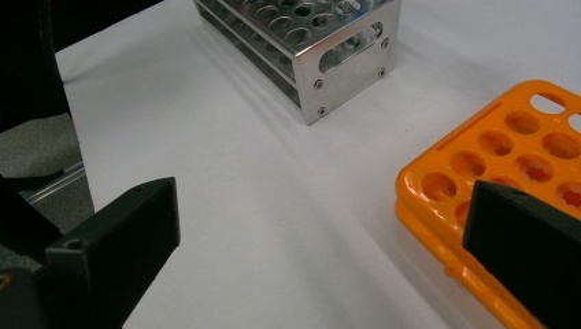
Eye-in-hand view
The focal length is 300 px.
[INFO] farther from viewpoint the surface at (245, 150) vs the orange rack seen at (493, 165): surface at (245, 150)
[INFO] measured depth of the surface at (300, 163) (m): 0.247
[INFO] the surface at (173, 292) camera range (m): 0.209
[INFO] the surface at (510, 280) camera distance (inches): 3.0
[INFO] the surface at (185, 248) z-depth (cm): 22.6
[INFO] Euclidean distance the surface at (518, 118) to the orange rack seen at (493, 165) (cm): 4.1
